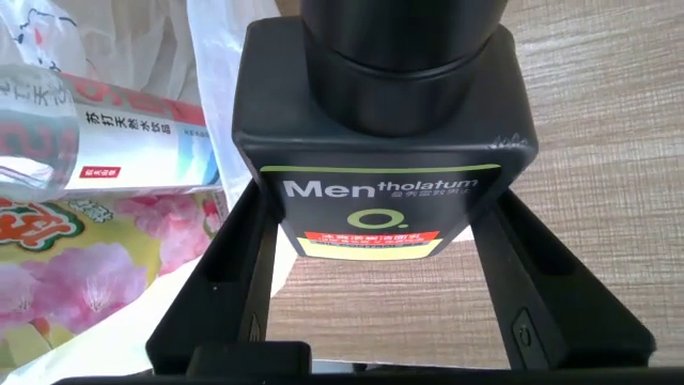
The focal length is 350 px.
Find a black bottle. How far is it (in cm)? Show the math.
Position in the image: (386, 138)
Opposite edges: (233, 129), (533, 129)
Span in pixels = 533 - 233 = 300 px
Physical span ≈ 6.2 cm
Depth = focal length * physical span / span in pixels = 350 * 6.2 / 300 = 7.2 cm
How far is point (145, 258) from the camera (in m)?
0.207
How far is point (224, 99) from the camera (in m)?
0.165
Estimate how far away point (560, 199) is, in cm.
19.9
